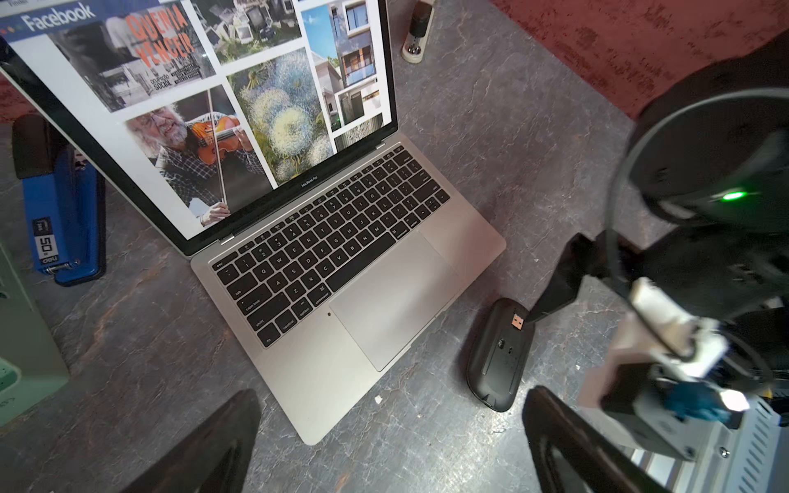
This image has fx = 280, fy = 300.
1. Which way to the black mouse from the tool tip, left or right?
right
2. Pick whichever of the blue stapler and the laptop is closer to the fingertips.
the laptop
3. By how much, and which way, is the wireless mouse receiver off to the side of the gripper? Roughly is fine.
140 millimetres to the right
4. By how much should the gripper move forward to bring its tips level with the black mouse? Roughly is fine.
roughly 143 millimetres
5. Need depth of the wireless mouse receiver from the camera. Roughly is fine.
roughly 308 millimetres
